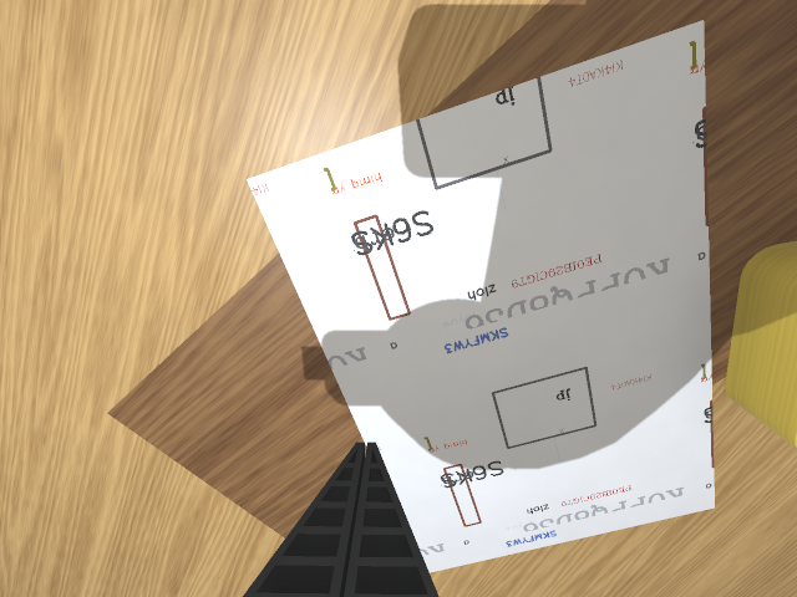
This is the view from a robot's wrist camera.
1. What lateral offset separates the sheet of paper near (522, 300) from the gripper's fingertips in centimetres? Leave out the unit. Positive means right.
7.7
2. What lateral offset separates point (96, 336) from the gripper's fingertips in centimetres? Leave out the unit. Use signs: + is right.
-15.5
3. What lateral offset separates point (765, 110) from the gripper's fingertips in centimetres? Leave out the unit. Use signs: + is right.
17.7
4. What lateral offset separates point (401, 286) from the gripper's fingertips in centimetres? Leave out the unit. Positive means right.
1.2
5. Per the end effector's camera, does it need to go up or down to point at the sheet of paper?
up
